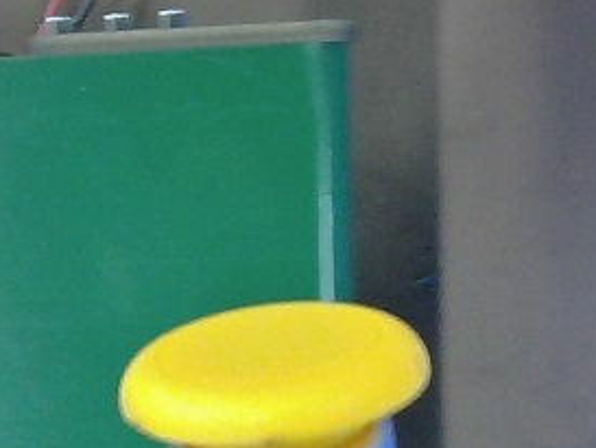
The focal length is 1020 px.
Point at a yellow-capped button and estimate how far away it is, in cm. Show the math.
Position in the image: (271, 390)
Edges: (121, 387), (424, 387)
Apparent size = 424 - 121 = 303 px
Actual size ≈ 4.5 cm
Depth = focal length × actual size / apparent size = 1020 × 4.5 / 303 = 15.1 cm
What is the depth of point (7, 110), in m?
0.255
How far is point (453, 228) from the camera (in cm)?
33.4
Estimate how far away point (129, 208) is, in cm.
26.1
